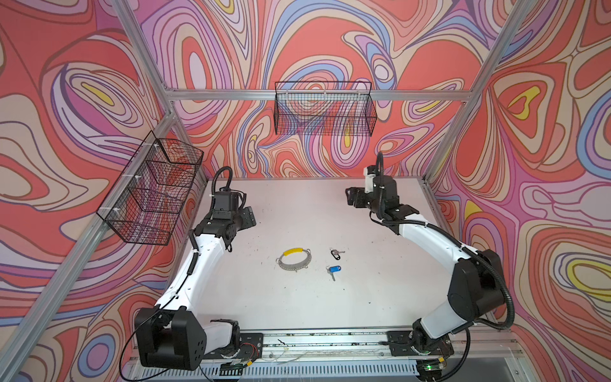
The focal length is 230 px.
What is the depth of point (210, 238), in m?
0.534
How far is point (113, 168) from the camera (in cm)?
68.3
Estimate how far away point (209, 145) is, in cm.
112.0
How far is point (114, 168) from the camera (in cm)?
68.3
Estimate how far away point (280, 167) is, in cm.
123.1
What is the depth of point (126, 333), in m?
0.712
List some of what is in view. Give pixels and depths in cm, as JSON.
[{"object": "large keyring with yellow sleeve", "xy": [296, 267], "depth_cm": 91.7}, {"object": "key with blue tag", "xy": [337, 268], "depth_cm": 91.7}, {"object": "key with black tag", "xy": [335, 252], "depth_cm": 96.2}]
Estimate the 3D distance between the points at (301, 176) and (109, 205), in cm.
83.6
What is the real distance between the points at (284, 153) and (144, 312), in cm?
89.3
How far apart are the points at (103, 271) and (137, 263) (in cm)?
13.5
